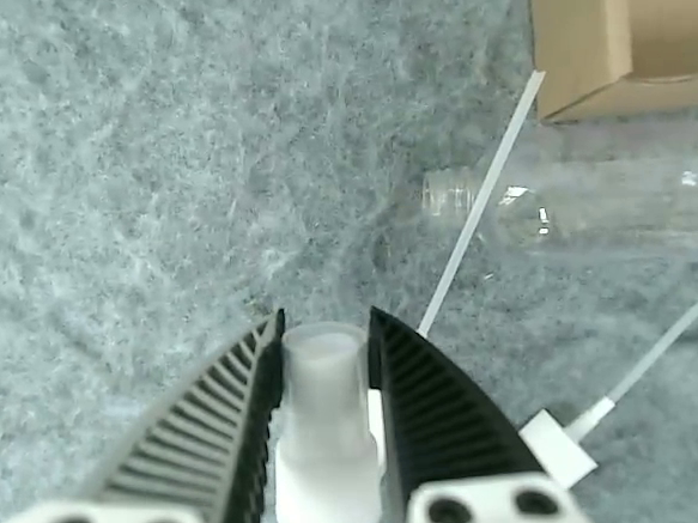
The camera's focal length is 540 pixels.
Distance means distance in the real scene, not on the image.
(1) Please estimate how far pixel (x=121, y=170) lies from pixel (x=119, y=499). A rough figure will do. Spell it out.
Solution: Thirteen centimetres
(2) Is pixel (x=121, y=170) in excess of 13 centimetres from the lens? True or false?
Solution: True
(3) closer to camera: pixel (x=119, y=499) or pixel (x=647, y=385)?
Solution: Pixel (x=119, y=499)
(4) How far do you reckon pixel (x=247, y=184) is from pixel (x=110, y=385)? A rough figure will do. Spell it out.
Solution: Eight centimetres
(5) Depth reading at pixel (x=311, y=351)? A rough figure will do. Spell it out.
Solution: Twelve centimetres
